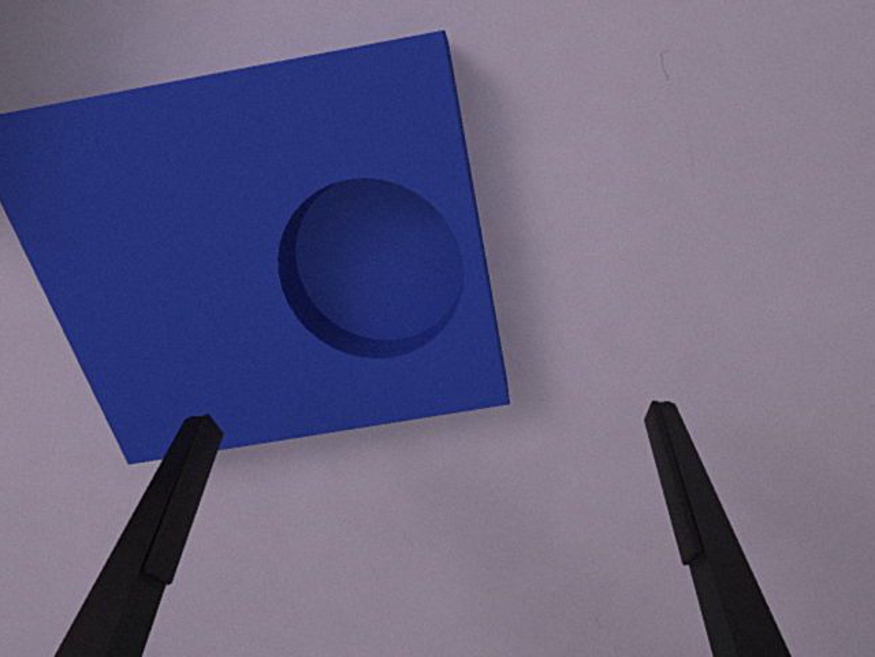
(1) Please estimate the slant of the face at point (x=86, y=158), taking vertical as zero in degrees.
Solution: About 90 degrees
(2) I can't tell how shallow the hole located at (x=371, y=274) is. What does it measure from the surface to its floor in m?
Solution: About 0.013 metres
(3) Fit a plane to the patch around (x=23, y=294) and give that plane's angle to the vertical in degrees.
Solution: About 90 degrees
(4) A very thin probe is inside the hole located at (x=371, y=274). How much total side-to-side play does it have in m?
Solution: About 0.044 metres
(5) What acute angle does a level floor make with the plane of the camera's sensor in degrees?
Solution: About 21 degrees
